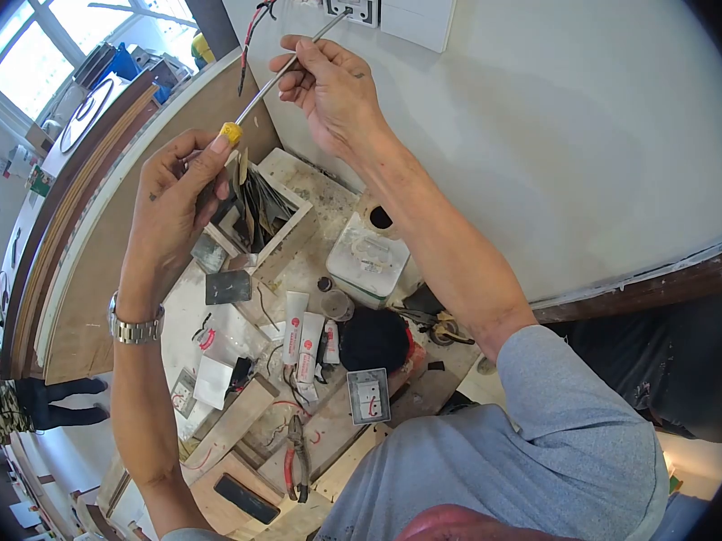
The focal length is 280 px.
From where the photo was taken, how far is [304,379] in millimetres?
571

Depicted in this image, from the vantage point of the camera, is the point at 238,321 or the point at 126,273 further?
the point at 238,321

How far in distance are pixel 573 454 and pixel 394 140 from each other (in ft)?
1.017

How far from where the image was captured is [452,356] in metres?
0.597

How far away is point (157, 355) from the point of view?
0.698ft

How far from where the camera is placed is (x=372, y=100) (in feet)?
0.718

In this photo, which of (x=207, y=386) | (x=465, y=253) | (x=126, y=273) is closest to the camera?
(x=126, y=273)

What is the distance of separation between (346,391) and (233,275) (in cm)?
38.0

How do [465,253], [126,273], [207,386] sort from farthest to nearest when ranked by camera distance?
1. [207,386]
2. [465,253]
3. [126,273]

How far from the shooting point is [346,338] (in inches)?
23.40

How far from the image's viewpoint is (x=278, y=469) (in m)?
0.496

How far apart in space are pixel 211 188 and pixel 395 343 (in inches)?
17.92

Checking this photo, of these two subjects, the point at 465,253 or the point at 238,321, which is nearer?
the point at 465,253

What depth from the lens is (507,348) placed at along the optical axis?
0.829ft

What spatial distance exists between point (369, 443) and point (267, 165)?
0.771m

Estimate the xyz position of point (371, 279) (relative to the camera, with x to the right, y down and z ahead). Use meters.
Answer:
(0.015, 0.013, 0.405)

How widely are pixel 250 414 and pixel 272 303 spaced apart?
273mm

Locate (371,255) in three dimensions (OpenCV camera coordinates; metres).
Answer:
(0.016, -0.022, 0.414)

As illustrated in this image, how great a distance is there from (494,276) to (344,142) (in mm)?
208

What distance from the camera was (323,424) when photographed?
0.528m

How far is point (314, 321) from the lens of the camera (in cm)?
60.6

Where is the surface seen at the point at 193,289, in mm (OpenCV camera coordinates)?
(-418, 49, 604)
